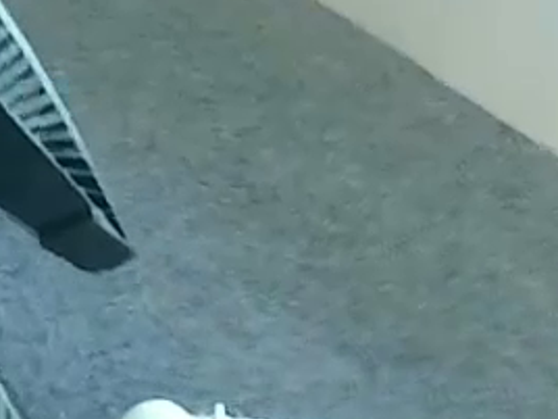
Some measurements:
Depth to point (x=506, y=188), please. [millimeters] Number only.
518
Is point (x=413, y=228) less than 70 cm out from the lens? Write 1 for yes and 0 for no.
1
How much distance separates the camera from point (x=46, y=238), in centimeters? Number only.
17.4
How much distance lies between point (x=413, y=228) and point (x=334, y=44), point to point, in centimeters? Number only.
17.9
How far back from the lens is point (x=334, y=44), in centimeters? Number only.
60.8
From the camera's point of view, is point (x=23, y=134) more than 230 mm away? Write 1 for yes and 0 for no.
0
